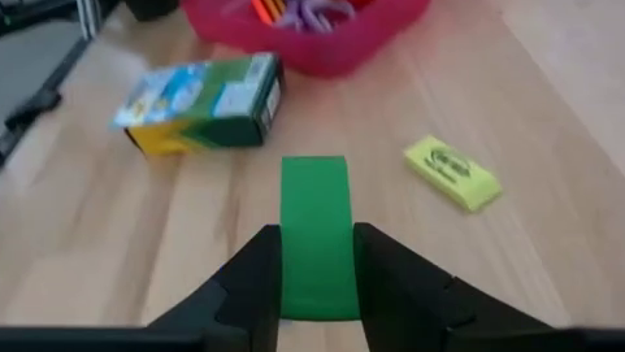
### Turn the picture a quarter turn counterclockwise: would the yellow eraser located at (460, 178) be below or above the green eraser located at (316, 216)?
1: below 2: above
2

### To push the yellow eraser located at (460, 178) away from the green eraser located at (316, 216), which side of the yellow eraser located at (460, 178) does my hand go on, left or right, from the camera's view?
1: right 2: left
2

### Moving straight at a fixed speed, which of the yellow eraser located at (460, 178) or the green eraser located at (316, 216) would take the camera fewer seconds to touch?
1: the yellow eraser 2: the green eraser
2

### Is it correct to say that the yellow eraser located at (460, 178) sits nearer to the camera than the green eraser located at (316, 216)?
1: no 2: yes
1

